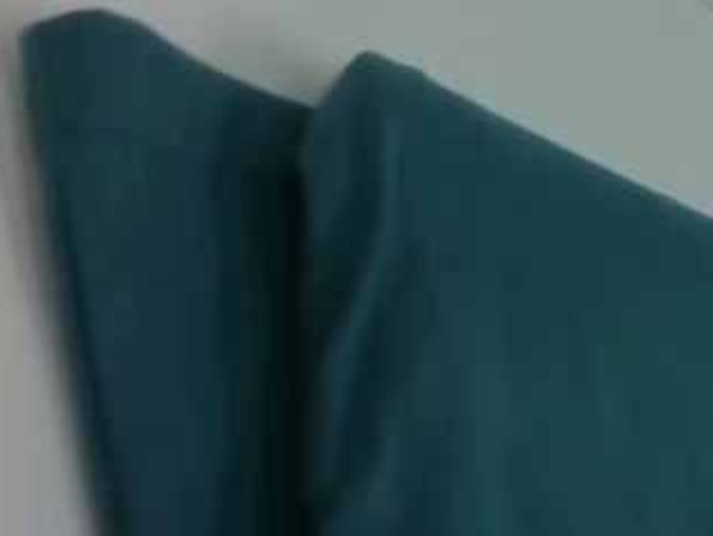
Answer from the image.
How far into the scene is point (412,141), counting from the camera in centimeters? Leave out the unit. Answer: 27.6
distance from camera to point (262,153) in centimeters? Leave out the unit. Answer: 26.9
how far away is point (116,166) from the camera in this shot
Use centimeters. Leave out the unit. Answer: 23.8
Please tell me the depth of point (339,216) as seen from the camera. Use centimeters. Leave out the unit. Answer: 25.6
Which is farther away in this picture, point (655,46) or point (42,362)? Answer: point (655,46)
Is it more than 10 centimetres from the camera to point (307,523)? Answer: Yes
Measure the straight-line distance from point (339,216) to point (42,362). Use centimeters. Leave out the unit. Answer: 6.5
